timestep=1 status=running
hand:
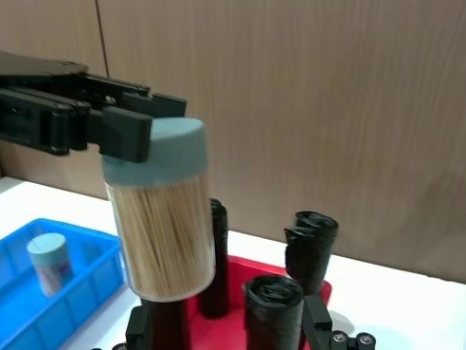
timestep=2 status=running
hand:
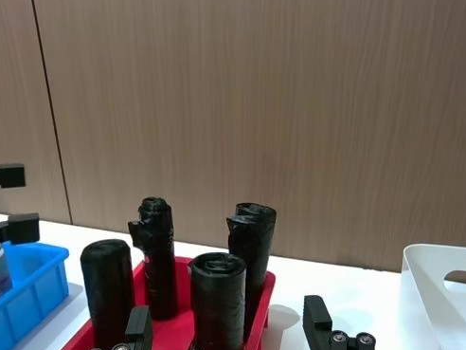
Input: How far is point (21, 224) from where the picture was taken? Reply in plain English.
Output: Close to 22.4 cm.
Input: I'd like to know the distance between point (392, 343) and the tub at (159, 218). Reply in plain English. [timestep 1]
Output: 41.0 cm
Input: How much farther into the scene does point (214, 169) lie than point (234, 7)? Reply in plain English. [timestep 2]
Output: Point (214, 169) is farther by 8.7 cm.
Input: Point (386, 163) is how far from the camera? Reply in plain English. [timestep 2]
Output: 55.0 cm, roughly.
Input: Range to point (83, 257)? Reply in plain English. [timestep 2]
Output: 32.6 cm from the camera.
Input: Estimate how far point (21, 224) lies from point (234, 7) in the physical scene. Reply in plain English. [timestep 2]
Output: Approximately 43.7 cm.
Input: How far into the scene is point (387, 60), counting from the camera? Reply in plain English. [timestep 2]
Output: Roughly 50.8 cm from the viewpoint.
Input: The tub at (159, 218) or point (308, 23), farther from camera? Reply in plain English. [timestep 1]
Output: Point (308, 23) is deeper.
